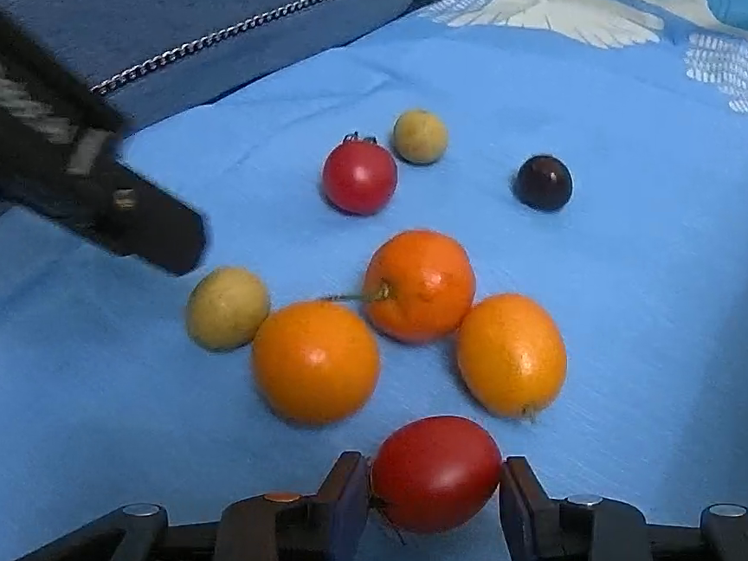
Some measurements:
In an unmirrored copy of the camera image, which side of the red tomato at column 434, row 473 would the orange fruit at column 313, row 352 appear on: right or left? left
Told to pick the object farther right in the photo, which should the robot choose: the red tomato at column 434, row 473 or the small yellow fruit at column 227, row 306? the red tomato
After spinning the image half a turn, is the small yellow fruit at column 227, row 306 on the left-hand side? no
